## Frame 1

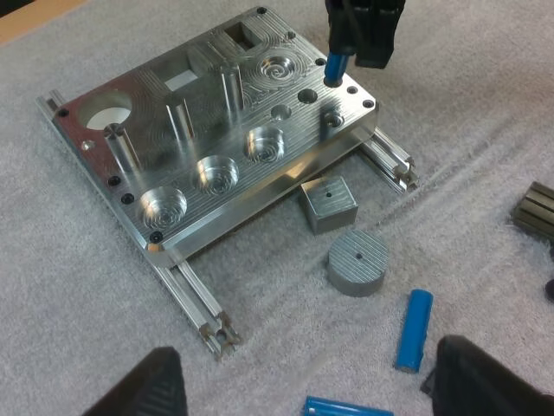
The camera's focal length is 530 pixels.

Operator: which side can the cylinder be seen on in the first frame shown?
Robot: Right
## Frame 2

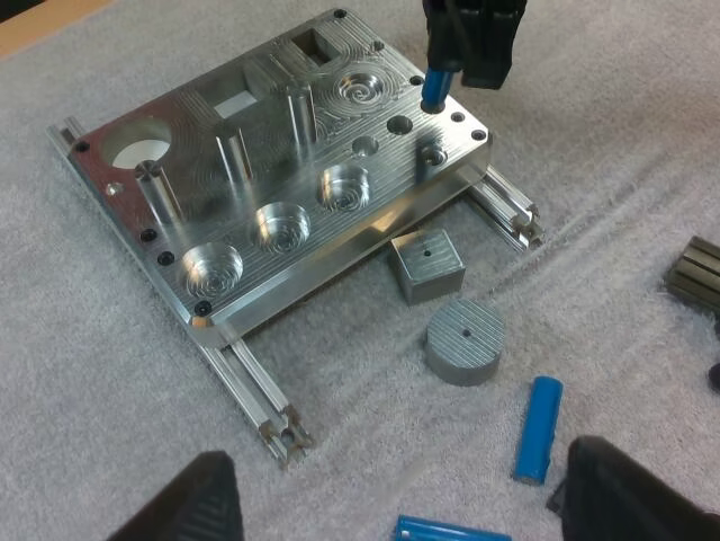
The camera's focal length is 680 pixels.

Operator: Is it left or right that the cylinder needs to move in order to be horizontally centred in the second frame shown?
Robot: Left
